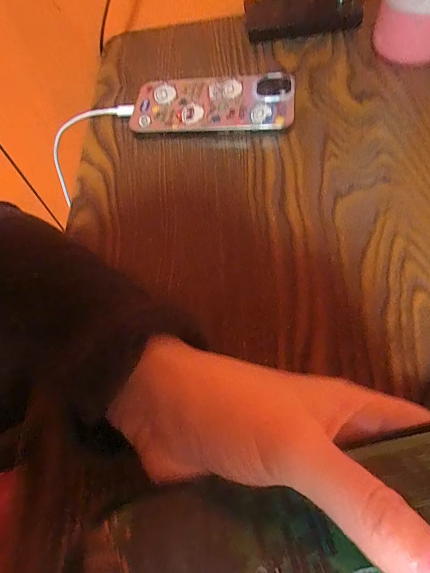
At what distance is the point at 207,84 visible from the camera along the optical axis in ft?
1.032

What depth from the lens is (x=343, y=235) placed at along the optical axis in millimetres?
245

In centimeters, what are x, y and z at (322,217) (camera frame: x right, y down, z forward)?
(7.6, -4.9, 25.2)

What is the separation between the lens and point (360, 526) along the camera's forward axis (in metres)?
0.095

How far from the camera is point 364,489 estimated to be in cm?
9.7

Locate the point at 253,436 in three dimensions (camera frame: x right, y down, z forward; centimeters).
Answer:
(1.2, 4.6, 10.9)

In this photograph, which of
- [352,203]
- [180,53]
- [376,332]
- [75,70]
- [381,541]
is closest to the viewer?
[381,541]

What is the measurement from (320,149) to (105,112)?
0.200m

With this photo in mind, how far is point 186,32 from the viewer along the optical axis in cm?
38.8

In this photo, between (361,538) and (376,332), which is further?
(376,332)

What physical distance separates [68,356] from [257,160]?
22.6 cm

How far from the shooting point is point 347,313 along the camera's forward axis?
0.720ft

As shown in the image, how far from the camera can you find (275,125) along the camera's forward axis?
28.9cm

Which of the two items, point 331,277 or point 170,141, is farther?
point 170,141

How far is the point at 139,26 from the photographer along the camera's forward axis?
38.5cm

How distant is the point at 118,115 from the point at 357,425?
322 mm

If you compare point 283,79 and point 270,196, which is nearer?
point 270,196

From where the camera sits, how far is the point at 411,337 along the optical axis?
207 mm

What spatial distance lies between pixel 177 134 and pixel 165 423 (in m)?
0.249

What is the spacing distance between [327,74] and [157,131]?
16.3 cm

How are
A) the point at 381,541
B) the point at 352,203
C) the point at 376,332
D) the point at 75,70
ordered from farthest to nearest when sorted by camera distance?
the point at 75,70 > the point at 352,203 > the point at 376,332 > the point at 381,541

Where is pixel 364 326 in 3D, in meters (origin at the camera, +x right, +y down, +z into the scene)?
(0.090, 0.024, 0.215)

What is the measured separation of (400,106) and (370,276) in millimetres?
172
